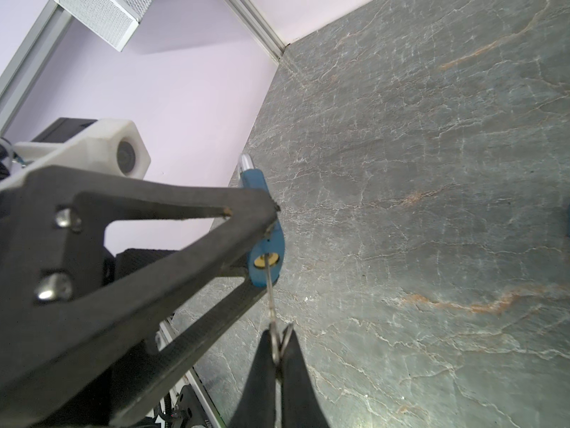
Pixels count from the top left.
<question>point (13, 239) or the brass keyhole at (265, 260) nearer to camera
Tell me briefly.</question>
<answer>Closer: point (13, 239)</answer>
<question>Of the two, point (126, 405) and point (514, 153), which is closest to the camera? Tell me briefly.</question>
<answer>Point (126, 405) is in front.</answer>
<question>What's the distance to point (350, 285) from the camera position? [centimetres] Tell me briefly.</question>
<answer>28.6cm or so.</answer>
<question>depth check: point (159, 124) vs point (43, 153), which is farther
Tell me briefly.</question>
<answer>The farther one is point (159, 124).</answer>
